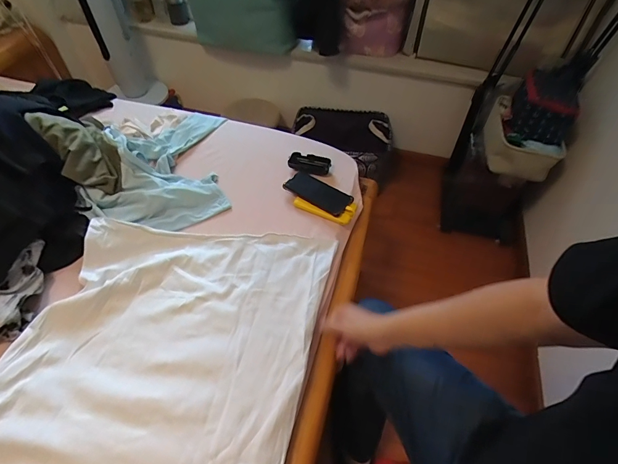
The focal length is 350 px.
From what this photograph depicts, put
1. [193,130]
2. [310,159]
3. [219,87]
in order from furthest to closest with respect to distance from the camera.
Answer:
1. [219,87]
2. [193,130]
3. [310,159]

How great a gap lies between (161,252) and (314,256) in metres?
0.326

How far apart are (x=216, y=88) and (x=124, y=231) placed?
1224mm

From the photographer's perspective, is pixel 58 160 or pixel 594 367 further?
pixel 58 160

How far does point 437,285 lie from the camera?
1.343 metres

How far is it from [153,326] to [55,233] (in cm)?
30.0

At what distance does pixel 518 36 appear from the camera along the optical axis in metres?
1.099

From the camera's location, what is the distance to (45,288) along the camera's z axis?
700mm

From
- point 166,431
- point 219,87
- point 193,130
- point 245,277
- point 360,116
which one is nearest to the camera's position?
point 166,431

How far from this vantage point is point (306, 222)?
814 millimetres

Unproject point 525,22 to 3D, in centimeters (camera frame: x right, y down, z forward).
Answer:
(64.3, -62.1, 105.1)

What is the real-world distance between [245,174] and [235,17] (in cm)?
83.6

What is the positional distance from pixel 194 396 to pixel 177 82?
5.339 feet

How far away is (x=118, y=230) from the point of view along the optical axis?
75.4 cm

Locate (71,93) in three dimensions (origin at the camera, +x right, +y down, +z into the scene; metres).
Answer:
(-0.698, -0.406, 1.040)

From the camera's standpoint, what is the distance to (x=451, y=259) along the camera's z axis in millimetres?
1382

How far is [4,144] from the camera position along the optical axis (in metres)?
0.689

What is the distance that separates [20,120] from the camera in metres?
0.737

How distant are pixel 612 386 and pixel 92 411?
66.4cm

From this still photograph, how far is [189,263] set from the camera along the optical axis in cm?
74.2

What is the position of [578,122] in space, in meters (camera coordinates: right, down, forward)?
(0.796, -0.323, 1.044)

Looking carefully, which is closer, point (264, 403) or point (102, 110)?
point (264, 403)

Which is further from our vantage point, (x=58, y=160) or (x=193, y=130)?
(x=193, y=130)
